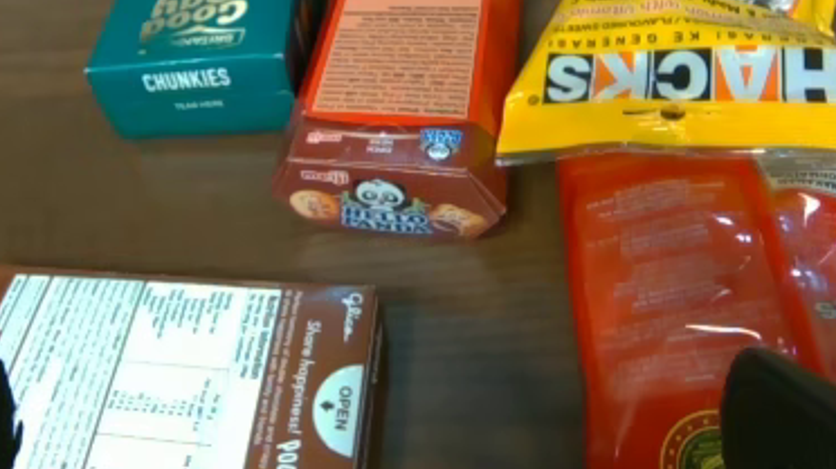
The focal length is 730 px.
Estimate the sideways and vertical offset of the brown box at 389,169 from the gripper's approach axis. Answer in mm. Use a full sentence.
The in-plane displacement from the gripper axis to the brown box at 389,169 amounts to 10 mm right and 32 mm down.

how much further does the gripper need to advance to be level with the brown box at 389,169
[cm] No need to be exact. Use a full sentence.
Measured along the approach axis, the fingertips are short of the brown box at 389,169 by 14 cm.

